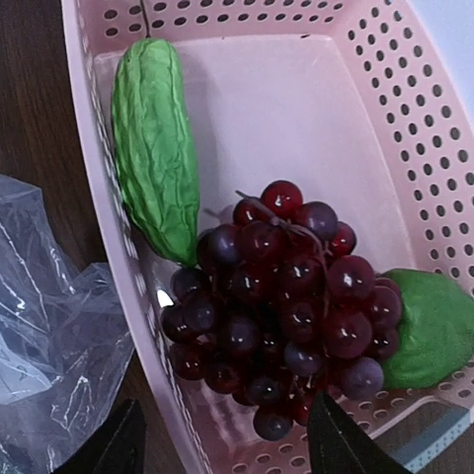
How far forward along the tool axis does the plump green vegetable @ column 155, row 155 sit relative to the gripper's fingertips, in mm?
roughly 88 millimeters

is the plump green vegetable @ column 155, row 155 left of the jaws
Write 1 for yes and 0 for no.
1

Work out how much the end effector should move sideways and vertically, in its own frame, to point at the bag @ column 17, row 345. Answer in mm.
115 millimeters to the left; 32 millimeters down

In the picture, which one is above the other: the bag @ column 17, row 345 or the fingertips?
the bag @ column 17, row 345

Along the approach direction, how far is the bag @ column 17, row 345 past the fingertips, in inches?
roughly 2.2 inches

